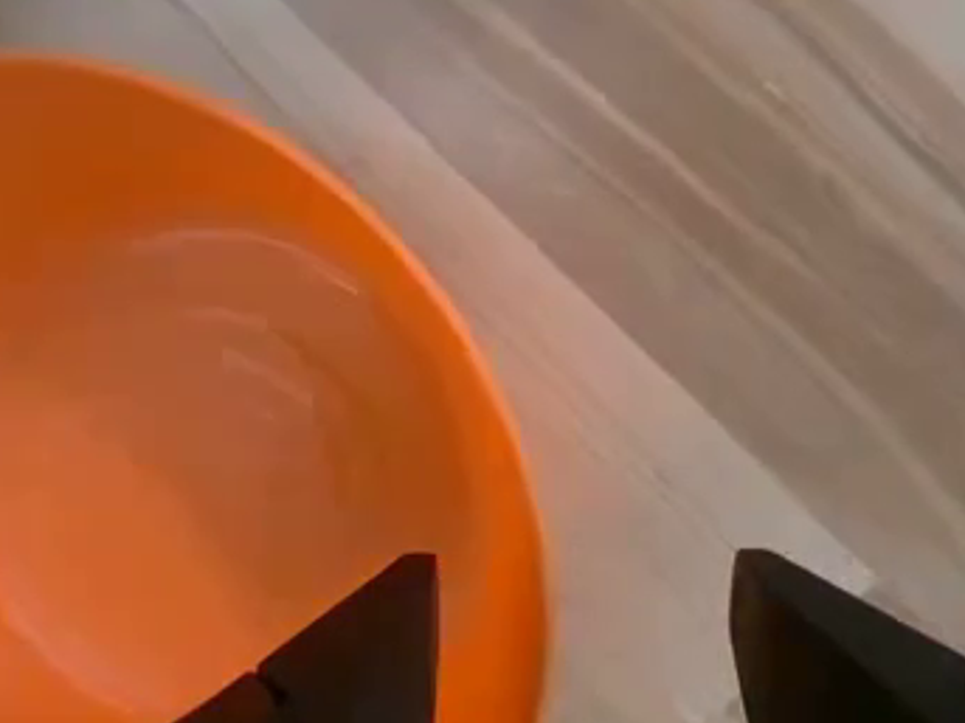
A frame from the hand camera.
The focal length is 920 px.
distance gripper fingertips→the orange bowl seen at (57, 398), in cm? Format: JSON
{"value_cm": 9.6}
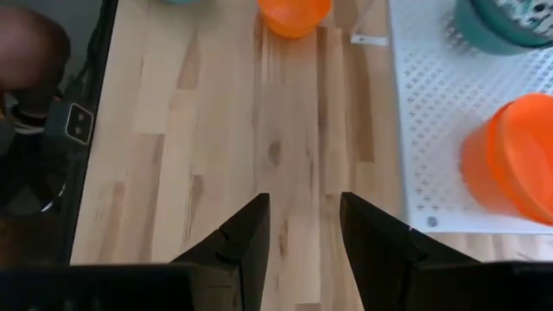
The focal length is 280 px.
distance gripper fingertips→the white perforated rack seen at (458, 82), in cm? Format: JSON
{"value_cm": 29.3}
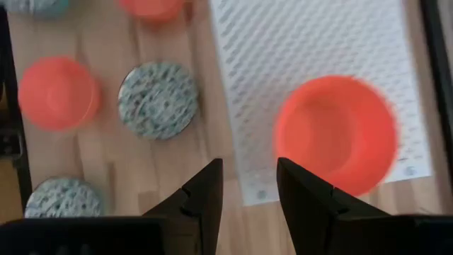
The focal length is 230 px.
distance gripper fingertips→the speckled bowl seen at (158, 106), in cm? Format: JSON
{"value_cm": 32.2}
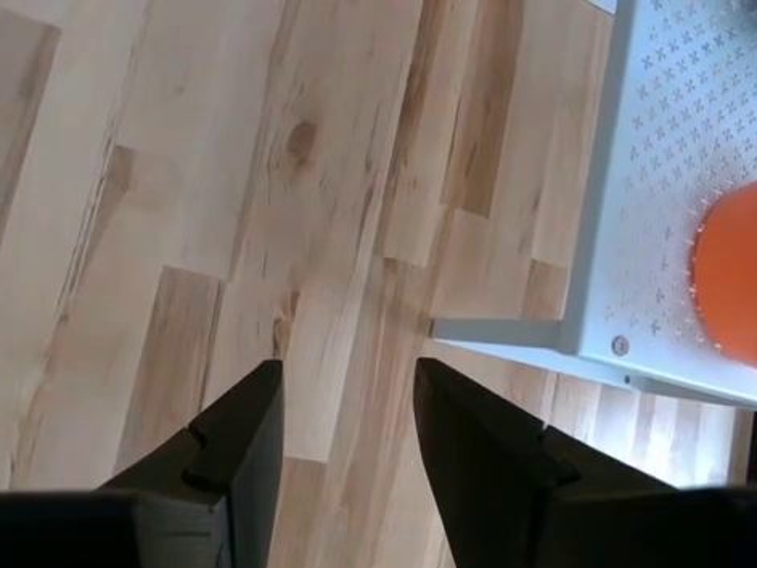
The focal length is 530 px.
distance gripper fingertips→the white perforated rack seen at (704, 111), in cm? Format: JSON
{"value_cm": 28.0}
